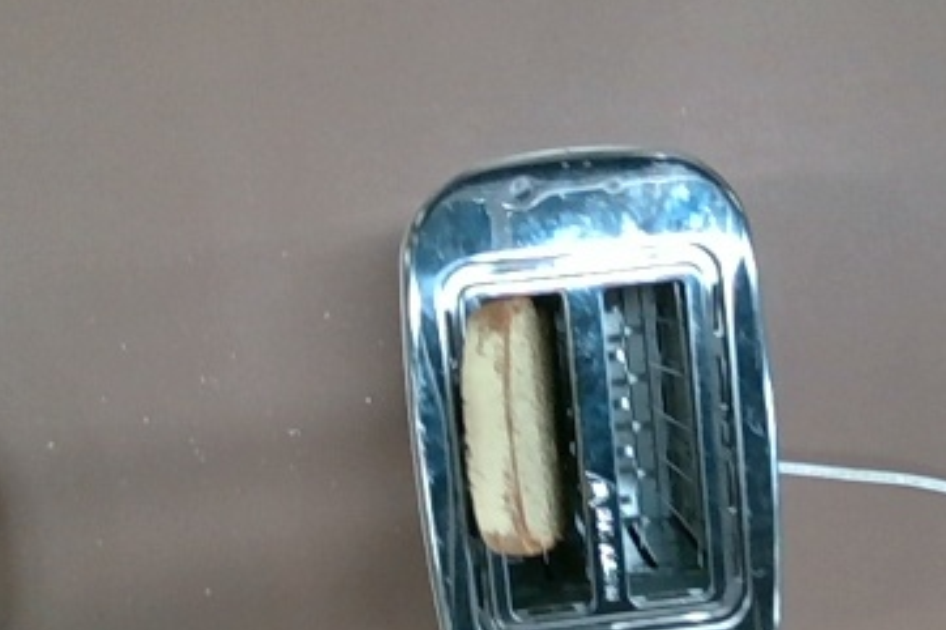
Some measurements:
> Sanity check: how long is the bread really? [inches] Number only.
4.2
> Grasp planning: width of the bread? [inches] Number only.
1.5
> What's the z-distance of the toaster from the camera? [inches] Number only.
16.4
